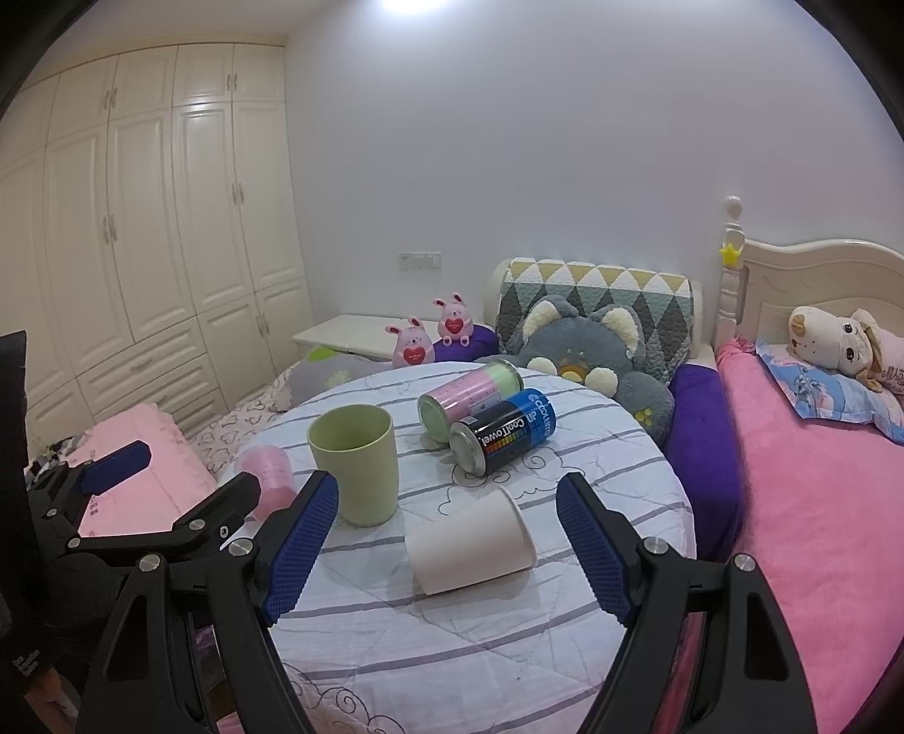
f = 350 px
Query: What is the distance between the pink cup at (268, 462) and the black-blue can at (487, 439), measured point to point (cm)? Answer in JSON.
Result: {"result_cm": 23.0}
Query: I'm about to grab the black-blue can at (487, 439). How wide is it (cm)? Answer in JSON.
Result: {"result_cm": 6.0}
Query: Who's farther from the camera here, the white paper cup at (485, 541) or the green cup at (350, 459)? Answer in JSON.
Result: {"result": "green cup"}
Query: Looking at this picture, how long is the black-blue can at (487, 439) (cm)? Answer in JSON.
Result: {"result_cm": 12.3}
